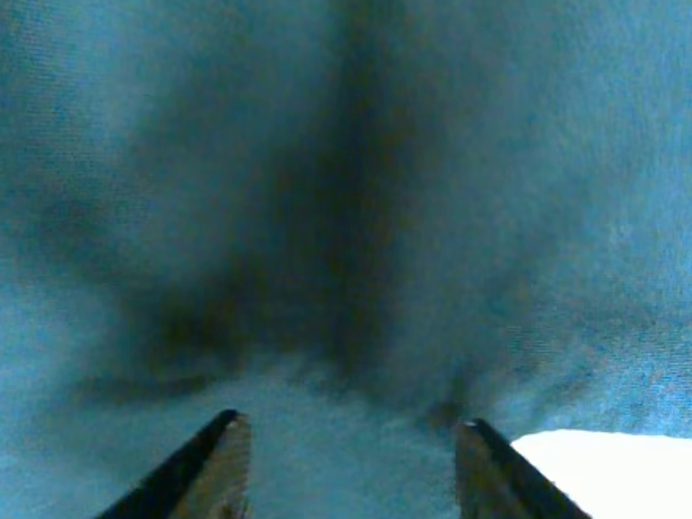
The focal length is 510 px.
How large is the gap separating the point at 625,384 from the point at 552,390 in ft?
0.053

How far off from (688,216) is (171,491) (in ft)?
0.332

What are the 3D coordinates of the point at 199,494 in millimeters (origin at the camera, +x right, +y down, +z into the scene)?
(-19, 31, 68)

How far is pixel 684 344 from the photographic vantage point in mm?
107

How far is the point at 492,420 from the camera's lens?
0.117m

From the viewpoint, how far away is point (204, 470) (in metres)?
0.070

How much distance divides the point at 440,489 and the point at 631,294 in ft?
0.209

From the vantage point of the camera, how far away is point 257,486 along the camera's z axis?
12.4cm

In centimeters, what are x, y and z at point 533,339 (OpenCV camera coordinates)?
(4.0, 1.7, 10.8)

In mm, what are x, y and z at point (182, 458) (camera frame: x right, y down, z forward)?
(-23, 28, 73)

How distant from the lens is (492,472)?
0.233 feet

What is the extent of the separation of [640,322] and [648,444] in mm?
34

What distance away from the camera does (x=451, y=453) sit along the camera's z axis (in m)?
0.120

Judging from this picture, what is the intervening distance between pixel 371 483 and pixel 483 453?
56 millimetres

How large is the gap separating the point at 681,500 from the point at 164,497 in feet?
0.405

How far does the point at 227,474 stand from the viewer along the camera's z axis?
0.082 meters

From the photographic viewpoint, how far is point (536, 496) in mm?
63

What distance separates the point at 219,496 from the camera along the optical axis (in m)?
0.077
